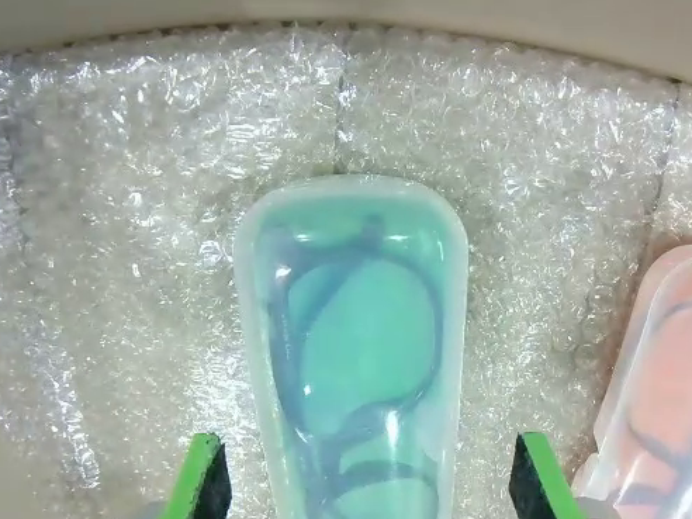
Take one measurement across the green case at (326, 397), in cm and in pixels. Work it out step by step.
True span ≈ 6.2 cm
Edge pixels: (255, 397), (459, 397)
Span in pixels = 459 - 255 = 204 px
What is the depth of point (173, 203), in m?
0.140
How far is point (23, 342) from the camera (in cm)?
15.1
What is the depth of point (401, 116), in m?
0.127
